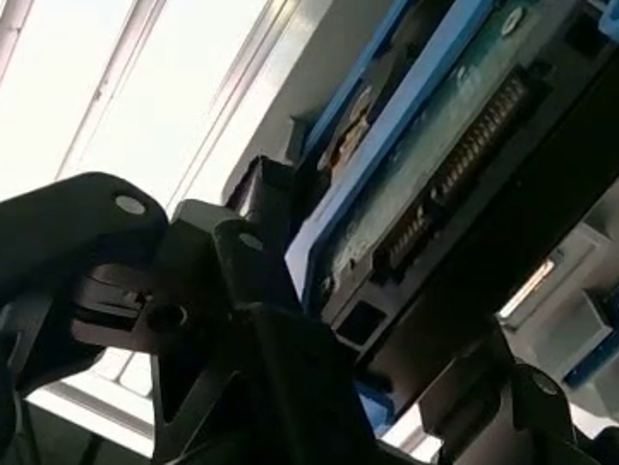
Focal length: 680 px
Q: distance between point (614, 448) and point (513, 424)? I need it in inches.
0.8
Estimate depth: point (405, 428). I need it in inches.
12.8
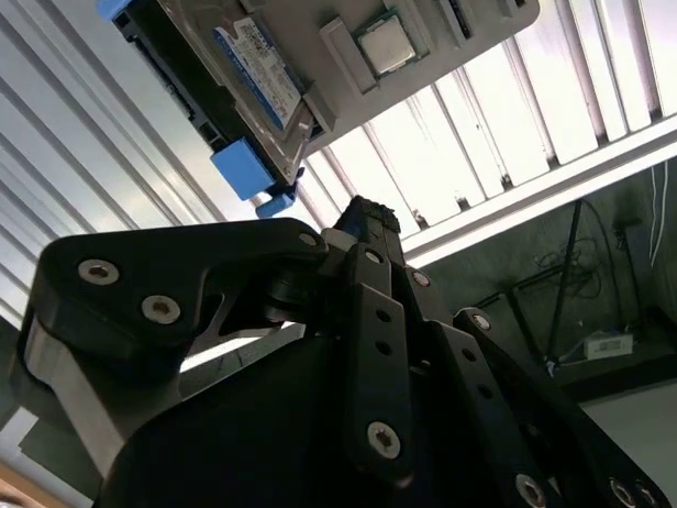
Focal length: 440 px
Q: distance between point (655, 278) and point (569, 12)? I need it in inches.
55.4
Estimate depth: point (517, 374). I need it in inches.
4.0
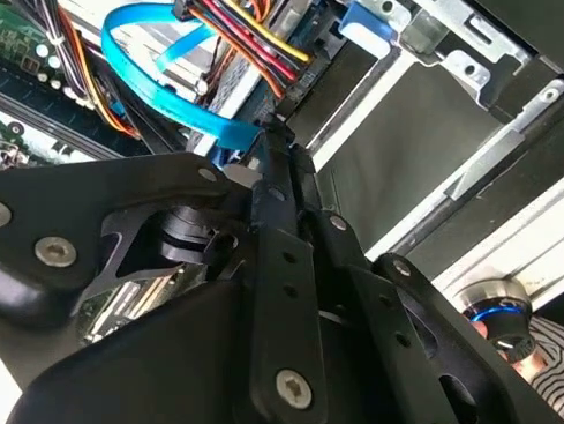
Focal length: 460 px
Q: distance between point (525, 235) and point (486, 305)? I need it in inches.
2.9
Estimate depth: point (525, 235). I need it in inches.
16.2
